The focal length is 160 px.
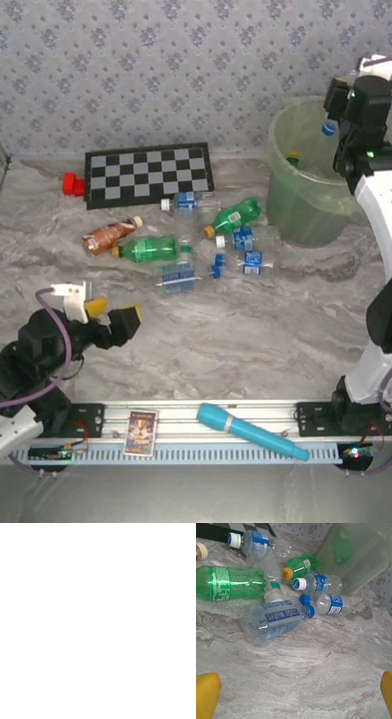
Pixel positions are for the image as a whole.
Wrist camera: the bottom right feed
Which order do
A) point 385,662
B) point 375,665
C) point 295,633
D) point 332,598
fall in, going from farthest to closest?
1. point 385,662
2. point 375,665
3. point 332,598
4. point 295,633

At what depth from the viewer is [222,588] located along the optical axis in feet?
0.885

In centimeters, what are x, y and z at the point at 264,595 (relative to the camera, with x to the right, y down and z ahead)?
(-6.1, -5.2, 33.1)

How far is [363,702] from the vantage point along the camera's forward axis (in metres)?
0.342

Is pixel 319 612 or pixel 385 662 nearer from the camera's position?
pixel 319 612

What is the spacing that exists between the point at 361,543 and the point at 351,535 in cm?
3.4

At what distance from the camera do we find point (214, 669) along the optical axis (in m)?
0.238

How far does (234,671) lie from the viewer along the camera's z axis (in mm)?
251

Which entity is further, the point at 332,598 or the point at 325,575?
the point at 325,575

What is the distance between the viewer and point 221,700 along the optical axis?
0.221m

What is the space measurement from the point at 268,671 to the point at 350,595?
43.6cm

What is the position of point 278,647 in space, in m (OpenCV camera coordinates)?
(-0.031, 0.051, 0.314)

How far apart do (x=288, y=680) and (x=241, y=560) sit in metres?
0.309

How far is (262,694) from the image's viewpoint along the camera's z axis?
0.251 m

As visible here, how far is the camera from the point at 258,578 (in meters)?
0.306

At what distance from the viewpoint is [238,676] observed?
24.9cm

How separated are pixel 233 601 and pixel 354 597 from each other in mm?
454
